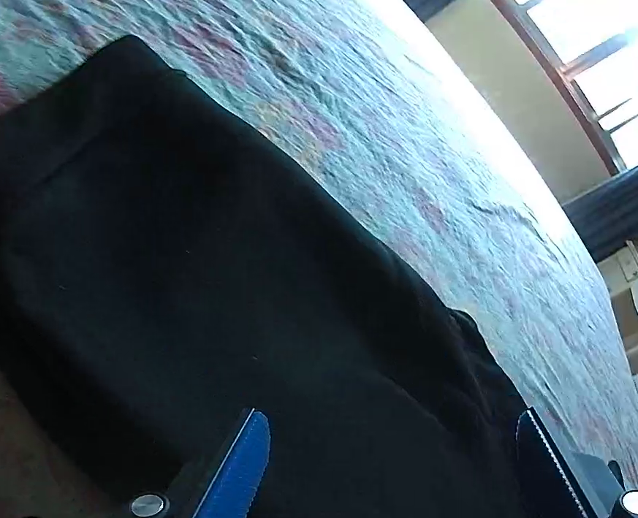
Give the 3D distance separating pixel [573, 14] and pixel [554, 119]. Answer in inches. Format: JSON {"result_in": 33.6}
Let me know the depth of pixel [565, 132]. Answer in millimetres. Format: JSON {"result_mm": 2876}
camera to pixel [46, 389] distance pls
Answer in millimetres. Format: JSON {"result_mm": 134}
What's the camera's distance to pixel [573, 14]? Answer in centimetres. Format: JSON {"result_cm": 252.1}
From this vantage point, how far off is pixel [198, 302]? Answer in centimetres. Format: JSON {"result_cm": 19.7}
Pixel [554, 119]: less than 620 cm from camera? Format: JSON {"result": true}
